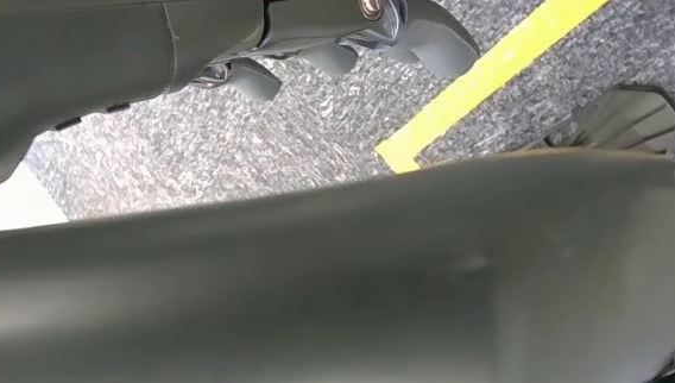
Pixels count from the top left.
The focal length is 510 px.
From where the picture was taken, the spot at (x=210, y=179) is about 109.0cm away.
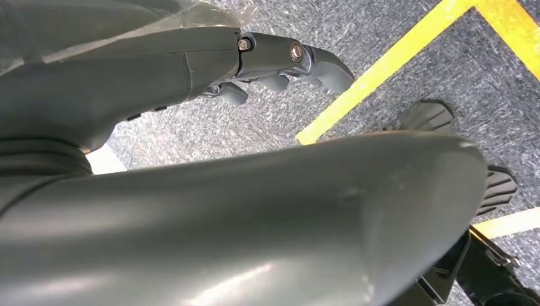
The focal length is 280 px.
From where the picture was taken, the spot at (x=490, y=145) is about 58.3cm away.
